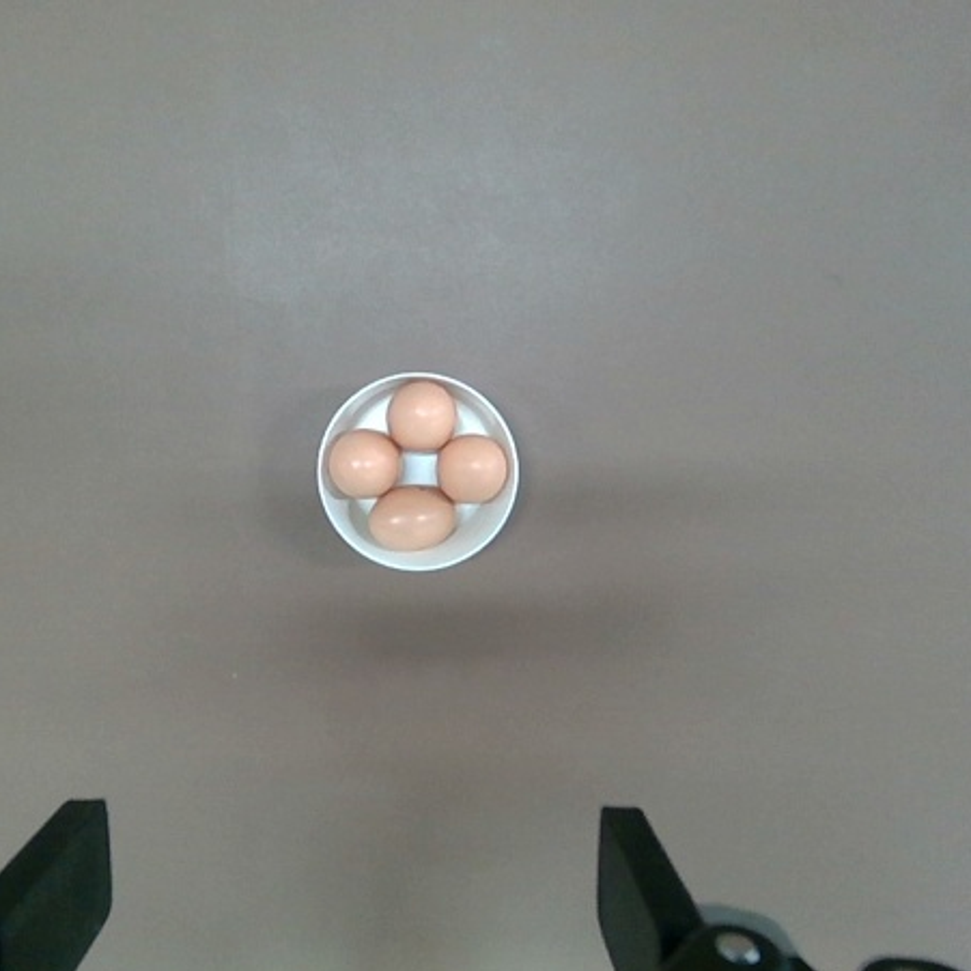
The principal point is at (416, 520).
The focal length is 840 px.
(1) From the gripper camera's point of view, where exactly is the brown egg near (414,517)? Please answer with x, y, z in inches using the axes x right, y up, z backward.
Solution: (-0.1, 0.1, -19.9)
